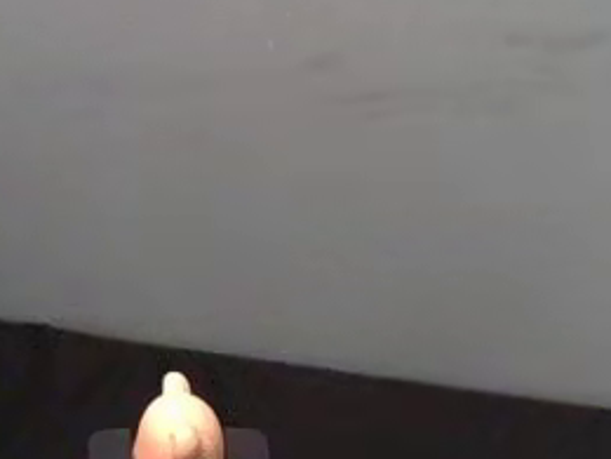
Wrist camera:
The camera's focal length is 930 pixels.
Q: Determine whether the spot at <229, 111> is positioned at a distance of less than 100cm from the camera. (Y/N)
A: Y.
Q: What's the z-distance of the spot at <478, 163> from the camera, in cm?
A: Estimated at 44.1cm.
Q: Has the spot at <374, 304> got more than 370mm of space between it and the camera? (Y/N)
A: Y.
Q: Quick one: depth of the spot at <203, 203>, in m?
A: It's roughly 0.523m from the lens.
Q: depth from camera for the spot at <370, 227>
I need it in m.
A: Around 0.485m.
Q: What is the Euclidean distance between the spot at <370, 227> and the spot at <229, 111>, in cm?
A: ~9.3cm
